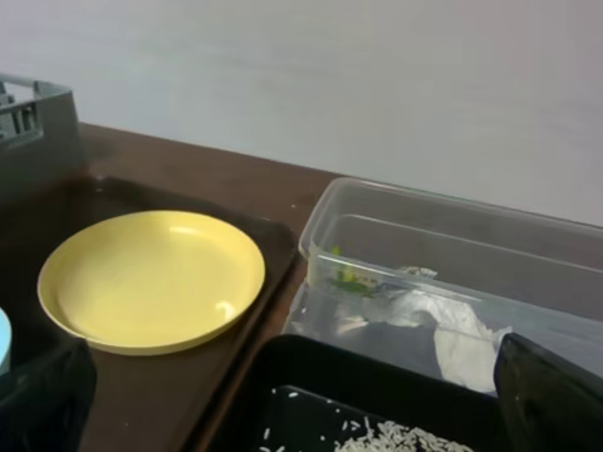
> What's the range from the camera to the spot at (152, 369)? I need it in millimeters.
283 mm
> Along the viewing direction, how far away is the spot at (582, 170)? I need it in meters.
0.536 m
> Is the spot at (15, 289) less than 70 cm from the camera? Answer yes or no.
yes
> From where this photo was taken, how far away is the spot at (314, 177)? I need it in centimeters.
59.4 cm
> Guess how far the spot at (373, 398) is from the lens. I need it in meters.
0.269 m
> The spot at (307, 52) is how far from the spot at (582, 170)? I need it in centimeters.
39.1 cm
